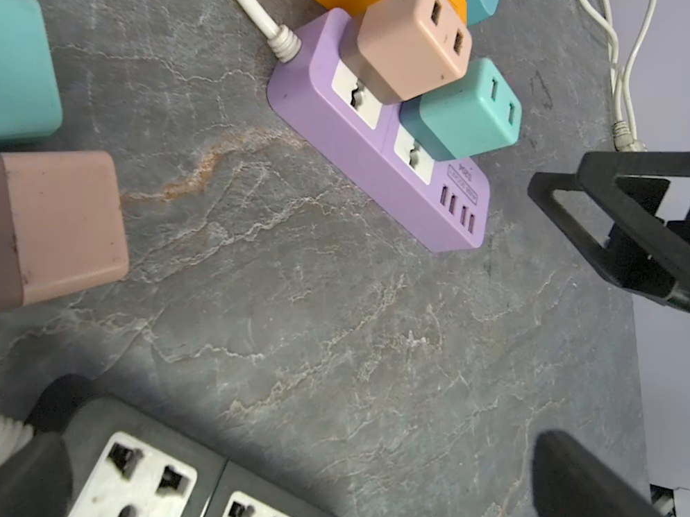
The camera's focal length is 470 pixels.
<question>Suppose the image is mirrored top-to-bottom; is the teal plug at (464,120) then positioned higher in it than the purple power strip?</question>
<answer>No.</answer>
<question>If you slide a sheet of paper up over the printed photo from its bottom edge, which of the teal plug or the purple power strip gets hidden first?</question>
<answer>The purple power strip.</answer>
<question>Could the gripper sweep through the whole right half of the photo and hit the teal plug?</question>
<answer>Yes.</answer>
